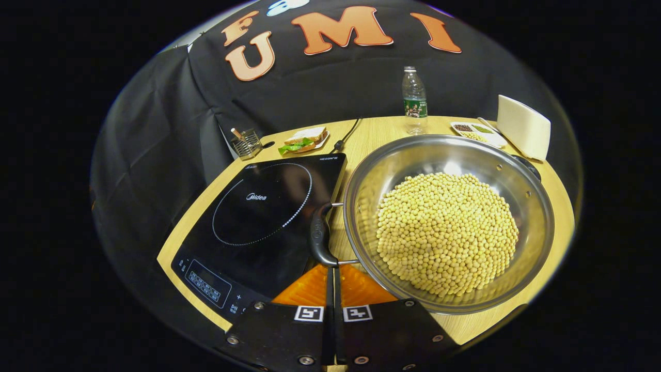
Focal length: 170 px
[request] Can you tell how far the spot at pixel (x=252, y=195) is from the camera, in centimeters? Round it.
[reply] Approximately 26 centimeters.
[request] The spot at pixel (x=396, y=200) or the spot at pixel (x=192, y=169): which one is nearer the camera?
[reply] I'd say the spot at pixel (x=396, y=200).
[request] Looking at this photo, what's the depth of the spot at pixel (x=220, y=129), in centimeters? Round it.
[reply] Estimated at 79 centimeters.
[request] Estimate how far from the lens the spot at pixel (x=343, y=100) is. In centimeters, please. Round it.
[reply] Looks like 60 centimeters.
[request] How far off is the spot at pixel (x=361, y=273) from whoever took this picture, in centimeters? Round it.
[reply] Somewhere near 11 centimeters.
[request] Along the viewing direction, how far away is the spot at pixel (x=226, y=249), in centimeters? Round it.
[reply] About 18 centimeters.
